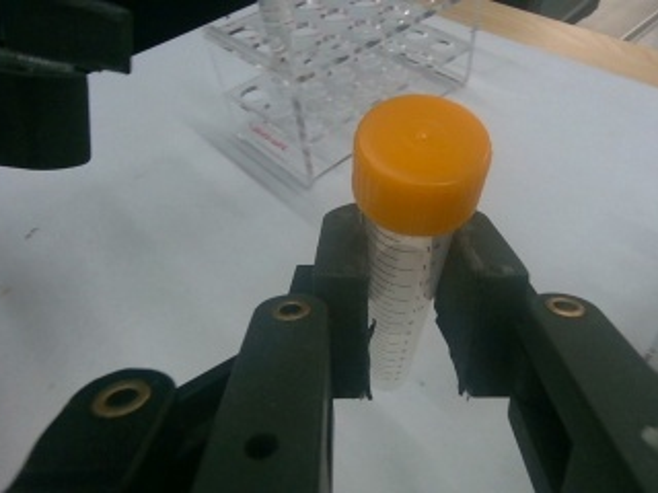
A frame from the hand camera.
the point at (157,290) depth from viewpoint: 233 mm.
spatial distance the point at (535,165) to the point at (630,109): 94 mm.
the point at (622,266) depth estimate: 209 mm.
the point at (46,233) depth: 268 mm.
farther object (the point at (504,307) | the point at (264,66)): The point at (264,66).
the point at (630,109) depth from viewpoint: 285 mm.
